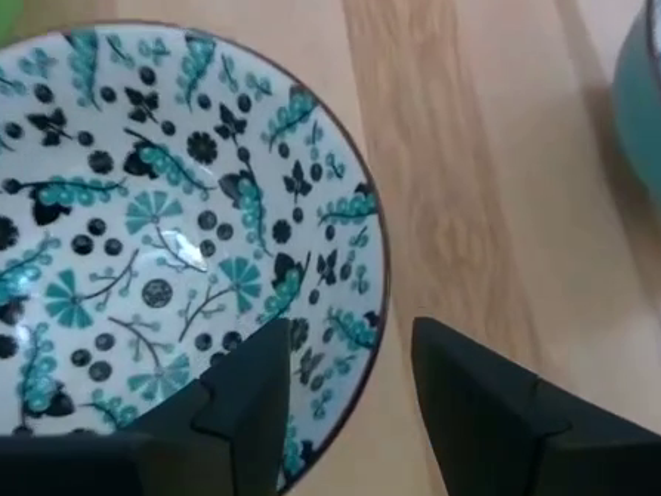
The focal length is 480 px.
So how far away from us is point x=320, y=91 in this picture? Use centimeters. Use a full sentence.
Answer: Along the camera's viewing axis, point x=320, y=91 is 18.0 cm out.
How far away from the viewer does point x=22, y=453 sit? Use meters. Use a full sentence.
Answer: The distance from the camera to point x=22, y=453 is 0.034 m.
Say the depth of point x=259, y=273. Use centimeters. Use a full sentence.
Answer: The distance between the lens and point x=259, y=273 is 14.3 cm.
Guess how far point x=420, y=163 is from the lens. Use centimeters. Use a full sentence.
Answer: The z-distance from the camera to point x=420, y=163 is 17.6 cm.
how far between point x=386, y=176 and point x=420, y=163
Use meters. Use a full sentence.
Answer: The distance separating point x=386, y=176 and point x=420, y=163 is roughly 0.014 m.
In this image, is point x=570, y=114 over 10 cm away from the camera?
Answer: Yes.
